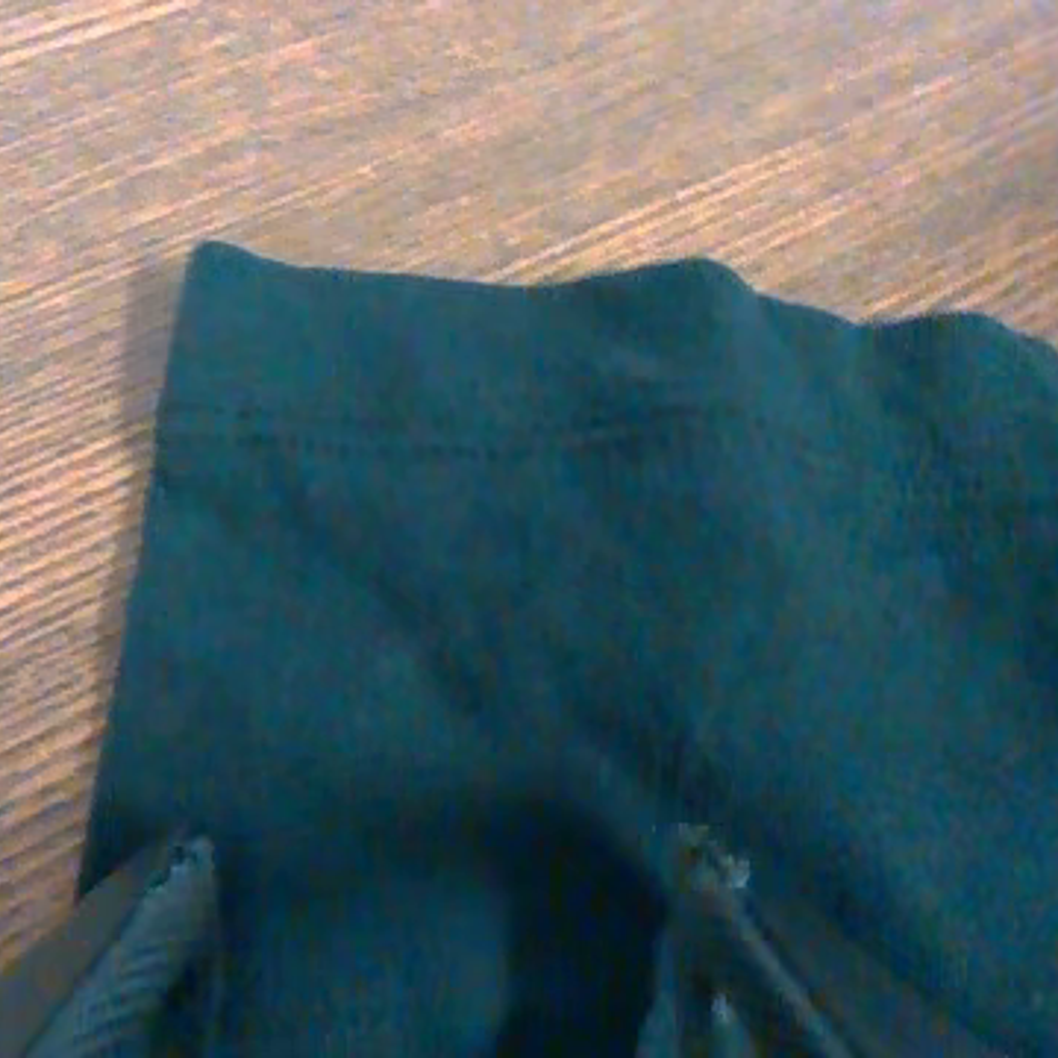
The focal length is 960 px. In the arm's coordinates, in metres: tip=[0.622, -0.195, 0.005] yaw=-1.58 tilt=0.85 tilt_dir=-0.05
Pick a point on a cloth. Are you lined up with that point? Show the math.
Cloth: pixel (642, 553)
Where the gripper would land if lowered straight down: (441, 872)
Gap right in the image ≈ 0.022 m
Gap up in the image ≈ 0.034 m
Image right, in the arm's axes = (cos(yaw), sin(yaw)) = (cos(-1.58), sin(-1.58)) = (-0.009, -1.000)
Image up, in the arm's axes = (-sin(yaw), cos(yaw)) = (1.000, -0.009)
Move = gap right × image right + gap up × image up = 0.022 × (-0.009, -1.000) + 0.034 × (1.000, -0.009) = (0.034, -0.022) m
Target = tip + move = (0.622, -0.195) + (0.034, -0.022) = (0.656, -0.217) m
Length of the move = √(0.034² + (-0.022)²) = 0.040 m
Lined up (within 0.02 m)? 0.040 ≥ 0.02, so no
